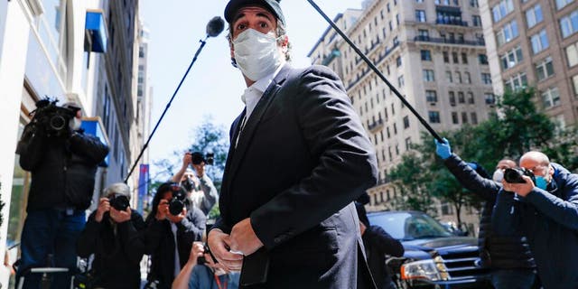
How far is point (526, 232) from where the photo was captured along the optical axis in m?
4.40

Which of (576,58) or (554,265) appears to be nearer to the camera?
(554,265)

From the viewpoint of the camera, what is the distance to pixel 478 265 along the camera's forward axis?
6.10m

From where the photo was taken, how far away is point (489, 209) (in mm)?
5773

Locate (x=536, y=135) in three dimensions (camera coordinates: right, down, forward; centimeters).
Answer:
(1494, -52, 2731)

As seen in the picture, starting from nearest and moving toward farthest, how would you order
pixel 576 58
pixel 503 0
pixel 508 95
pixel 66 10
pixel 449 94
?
pixel 66 10
pixel 508 95
pixel 576 58
pixel 503 0
pixel 449 94

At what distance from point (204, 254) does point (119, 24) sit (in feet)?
70.5

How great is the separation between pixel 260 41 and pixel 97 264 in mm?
3876

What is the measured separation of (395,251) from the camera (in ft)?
17.9

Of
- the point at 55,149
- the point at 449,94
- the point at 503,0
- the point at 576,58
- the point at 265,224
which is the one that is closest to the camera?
the point at 265,224

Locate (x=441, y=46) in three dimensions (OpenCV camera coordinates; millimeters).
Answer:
(23174, -14922, 68750)

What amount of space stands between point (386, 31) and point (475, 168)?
7152 cm

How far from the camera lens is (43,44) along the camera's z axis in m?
9.04

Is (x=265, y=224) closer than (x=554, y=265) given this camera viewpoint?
Yes

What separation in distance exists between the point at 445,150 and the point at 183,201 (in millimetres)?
3440

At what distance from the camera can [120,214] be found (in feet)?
16.0

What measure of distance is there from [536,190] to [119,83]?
25692mm

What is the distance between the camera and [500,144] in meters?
29.0

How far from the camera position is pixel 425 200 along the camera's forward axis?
45688mm

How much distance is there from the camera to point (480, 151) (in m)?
30.4

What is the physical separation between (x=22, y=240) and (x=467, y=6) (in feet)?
265

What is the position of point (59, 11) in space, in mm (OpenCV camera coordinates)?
(-5537, -3209, 10875)

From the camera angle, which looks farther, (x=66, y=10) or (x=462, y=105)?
(x=462, y=105)
